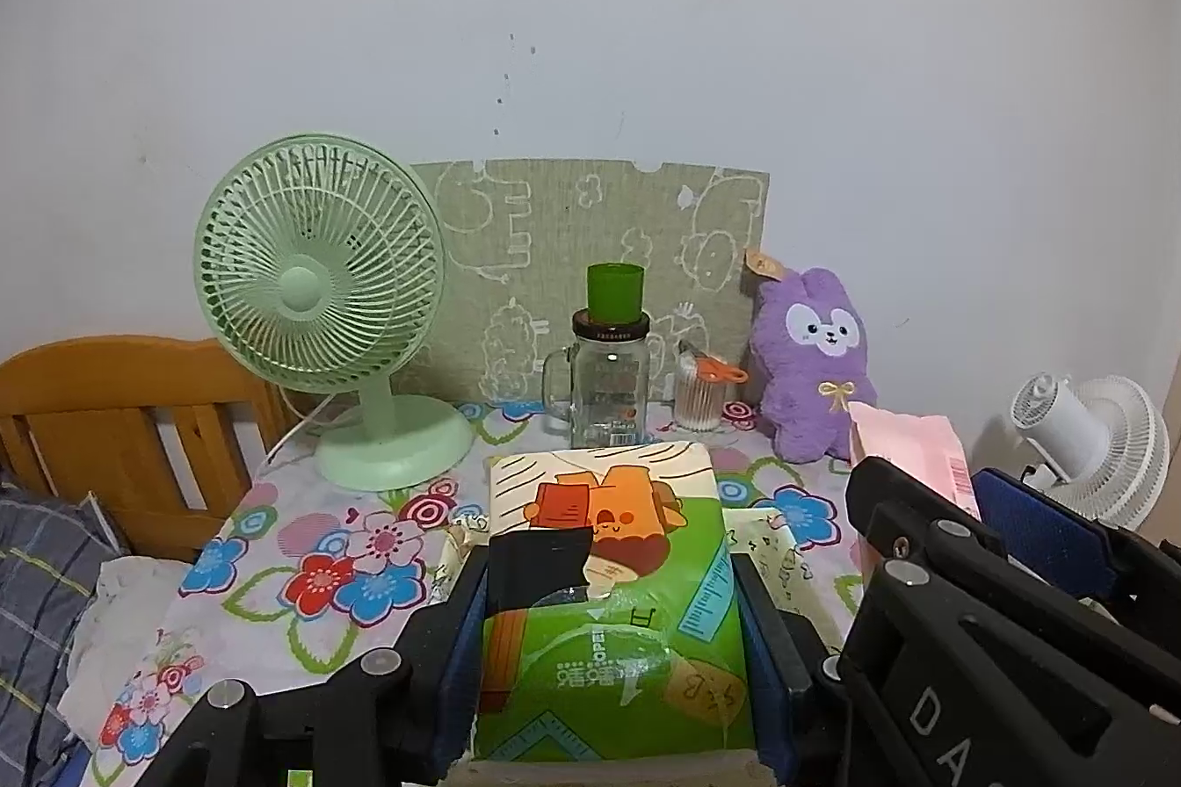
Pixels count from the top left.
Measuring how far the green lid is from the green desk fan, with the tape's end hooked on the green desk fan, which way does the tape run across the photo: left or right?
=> right
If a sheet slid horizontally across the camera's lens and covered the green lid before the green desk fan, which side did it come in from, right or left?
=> right
